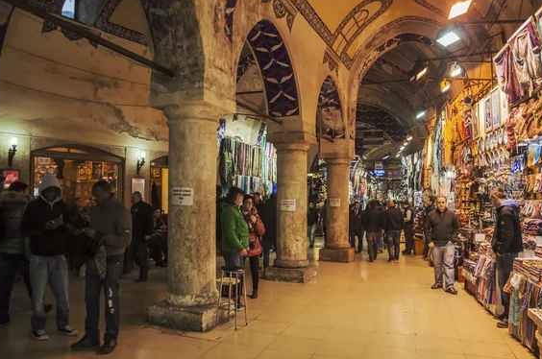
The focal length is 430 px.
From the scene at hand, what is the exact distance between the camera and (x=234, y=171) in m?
12.2

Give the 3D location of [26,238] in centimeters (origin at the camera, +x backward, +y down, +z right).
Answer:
(-485, 67, -277)

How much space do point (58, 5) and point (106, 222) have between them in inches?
223

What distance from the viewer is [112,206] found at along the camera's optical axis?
4.19 metres

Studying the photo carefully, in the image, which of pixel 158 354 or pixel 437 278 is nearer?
pixel 158 354

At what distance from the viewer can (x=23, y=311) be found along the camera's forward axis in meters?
5.47

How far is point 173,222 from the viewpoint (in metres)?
5.01

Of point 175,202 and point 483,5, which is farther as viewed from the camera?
point 483,5

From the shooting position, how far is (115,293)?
413cm

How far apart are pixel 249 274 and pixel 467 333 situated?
4.53m

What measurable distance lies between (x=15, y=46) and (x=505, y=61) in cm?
836

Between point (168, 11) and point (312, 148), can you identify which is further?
point (312, 148)

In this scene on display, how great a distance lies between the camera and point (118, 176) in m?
9.74

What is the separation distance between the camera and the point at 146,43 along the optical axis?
31.7ft

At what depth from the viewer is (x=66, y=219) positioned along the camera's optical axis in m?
4.52

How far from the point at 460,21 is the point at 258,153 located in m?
7.02

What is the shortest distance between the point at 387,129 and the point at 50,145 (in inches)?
796

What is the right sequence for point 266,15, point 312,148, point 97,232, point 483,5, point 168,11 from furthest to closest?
point 312,148
point 483,5
point 266,15
point 168,11
point 97,232

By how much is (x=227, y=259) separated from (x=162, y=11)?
10.6 feet

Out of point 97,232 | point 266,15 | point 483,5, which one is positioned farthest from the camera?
point 483,5

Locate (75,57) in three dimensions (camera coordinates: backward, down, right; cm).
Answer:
(-860, -245, -391)

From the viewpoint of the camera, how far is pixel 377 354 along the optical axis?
4167mm

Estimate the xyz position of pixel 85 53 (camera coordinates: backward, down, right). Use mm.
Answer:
(-8746, -2571, -3785)
